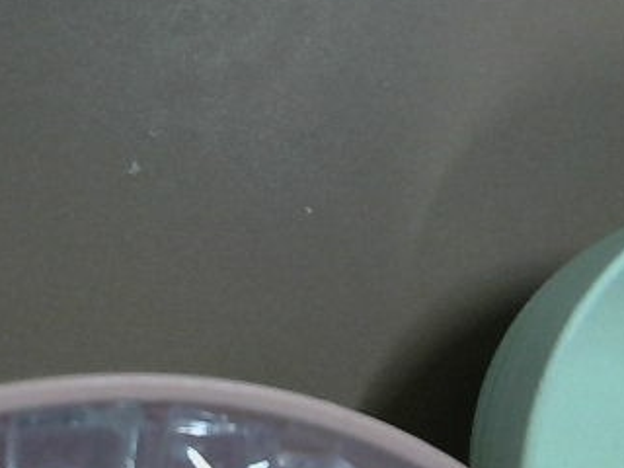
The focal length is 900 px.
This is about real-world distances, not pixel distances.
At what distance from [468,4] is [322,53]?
0.149 ft

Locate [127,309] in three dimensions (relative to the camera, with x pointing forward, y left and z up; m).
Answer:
(0.214, 0.044, -0.018)

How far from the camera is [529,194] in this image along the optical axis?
0.257 metres

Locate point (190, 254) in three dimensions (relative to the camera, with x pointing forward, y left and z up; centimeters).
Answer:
(22.1, 3.0, -0.5)

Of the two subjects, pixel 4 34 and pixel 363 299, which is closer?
pixel 4 34

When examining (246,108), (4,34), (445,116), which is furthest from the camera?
(445,116)

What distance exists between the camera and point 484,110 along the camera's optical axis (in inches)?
9.92

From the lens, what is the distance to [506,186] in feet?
0.833

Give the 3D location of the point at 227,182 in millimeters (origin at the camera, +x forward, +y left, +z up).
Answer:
(224, 21, 13)

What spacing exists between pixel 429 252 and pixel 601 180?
0.191ft

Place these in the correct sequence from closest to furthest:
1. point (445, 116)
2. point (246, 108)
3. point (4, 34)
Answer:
1. point (4, 34)
2. point (246, 108)
3. point (445, 116)

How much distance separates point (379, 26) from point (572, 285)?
85 mm

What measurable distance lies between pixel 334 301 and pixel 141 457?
0.079 meters

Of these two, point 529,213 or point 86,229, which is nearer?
point 86,229

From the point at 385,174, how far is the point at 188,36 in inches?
2.46

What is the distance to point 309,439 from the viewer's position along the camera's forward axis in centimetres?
17.9

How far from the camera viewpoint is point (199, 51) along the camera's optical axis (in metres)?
0.223

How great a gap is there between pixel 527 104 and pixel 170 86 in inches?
3.97

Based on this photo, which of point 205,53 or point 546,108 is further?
point 546,108

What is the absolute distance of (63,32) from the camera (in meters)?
0.210

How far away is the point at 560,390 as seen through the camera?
253 millimetres

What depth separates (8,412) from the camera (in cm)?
16.8

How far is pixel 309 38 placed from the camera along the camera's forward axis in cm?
23.4
